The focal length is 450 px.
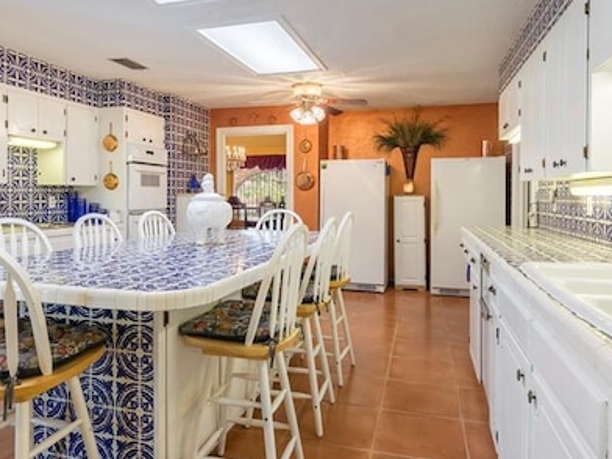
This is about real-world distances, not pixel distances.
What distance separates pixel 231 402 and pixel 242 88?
12.5 ft

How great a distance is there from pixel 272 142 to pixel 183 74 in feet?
14.3

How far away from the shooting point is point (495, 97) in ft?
17.8

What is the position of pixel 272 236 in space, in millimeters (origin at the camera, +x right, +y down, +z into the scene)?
(-238, 41, 3157)

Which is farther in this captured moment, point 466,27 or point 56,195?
point 56,195

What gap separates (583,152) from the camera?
177 cm

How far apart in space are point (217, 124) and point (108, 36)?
2.95 meters

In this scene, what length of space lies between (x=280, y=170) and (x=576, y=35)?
7.32 m

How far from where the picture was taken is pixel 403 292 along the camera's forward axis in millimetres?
5533

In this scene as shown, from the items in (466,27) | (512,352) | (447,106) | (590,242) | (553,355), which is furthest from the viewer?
(447,106)

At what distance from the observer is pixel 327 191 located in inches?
223

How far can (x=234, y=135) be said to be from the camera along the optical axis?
20.5 feet

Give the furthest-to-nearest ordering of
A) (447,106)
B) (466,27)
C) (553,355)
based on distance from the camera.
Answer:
(447,106)
(466,27)
(553,355)

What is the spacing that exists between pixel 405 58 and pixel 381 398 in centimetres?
275

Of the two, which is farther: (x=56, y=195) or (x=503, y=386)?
(x=56, y=195)

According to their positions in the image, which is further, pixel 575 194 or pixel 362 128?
pixel 362 128

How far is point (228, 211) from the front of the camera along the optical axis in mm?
2639

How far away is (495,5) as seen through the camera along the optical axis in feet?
9.10

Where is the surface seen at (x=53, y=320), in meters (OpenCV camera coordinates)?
(-1.01, 0.36, 1.79)

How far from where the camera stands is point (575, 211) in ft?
8.93

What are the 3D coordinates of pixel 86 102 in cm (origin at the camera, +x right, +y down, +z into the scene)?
(-226, -132, 450)

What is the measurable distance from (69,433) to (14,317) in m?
0.60

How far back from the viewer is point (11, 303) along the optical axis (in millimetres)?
1272
